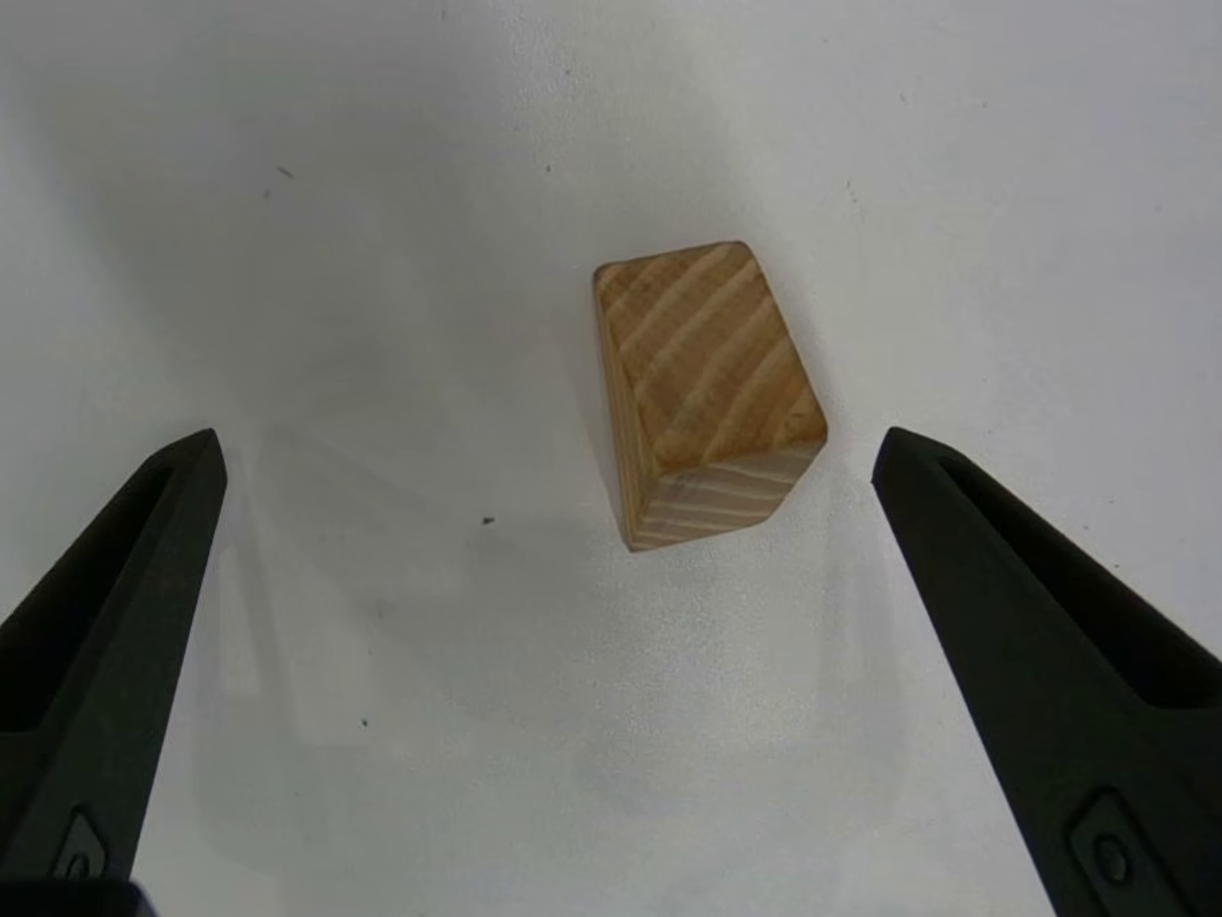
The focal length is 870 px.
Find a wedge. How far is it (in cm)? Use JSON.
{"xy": [709, 390], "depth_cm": 12.3}
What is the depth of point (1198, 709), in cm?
7.5
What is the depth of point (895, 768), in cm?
17.9
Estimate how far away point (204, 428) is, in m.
0.13
